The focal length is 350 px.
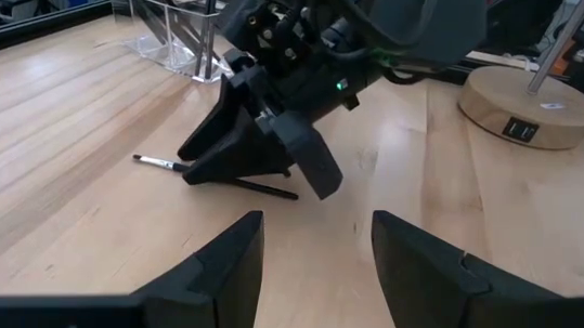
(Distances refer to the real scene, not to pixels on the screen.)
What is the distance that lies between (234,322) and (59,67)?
460 millimetres

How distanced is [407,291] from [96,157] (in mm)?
284

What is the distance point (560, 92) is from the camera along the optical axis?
0.41m

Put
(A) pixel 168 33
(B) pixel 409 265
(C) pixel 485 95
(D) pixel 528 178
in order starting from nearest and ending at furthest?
(B) pixel 409 265 → (D) pixel 528 178 → (C) pixel 485 95 → (A) pixel 168 33

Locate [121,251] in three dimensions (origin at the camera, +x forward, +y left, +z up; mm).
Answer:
(218, 107, -55)

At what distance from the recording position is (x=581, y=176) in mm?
344

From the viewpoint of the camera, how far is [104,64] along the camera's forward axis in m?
0.43

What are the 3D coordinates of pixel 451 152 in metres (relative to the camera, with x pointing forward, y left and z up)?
(0.354, -0.160, 0.012)

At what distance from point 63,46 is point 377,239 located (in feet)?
1.73

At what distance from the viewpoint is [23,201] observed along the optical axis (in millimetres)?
242

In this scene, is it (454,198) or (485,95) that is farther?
(485,95)

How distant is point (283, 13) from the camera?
21.6 centimetres

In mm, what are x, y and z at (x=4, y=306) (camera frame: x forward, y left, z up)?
(34, 29, -14)

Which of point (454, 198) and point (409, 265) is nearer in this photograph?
point (409, 265)

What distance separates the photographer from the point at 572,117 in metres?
0.37

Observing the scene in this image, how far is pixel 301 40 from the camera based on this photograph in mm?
222

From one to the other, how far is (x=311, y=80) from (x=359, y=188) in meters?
0.10

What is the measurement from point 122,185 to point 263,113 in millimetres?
126

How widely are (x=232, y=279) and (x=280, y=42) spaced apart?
0.18 metres

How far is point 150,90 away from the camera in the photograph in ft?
1.28

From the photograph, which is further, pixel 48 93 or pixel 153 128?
pixel 48 93

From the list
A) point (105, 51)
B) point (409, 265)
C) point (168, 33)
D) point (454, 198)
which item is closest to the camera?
point (409, 265)

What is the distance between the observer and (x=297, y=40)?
0.22 metres
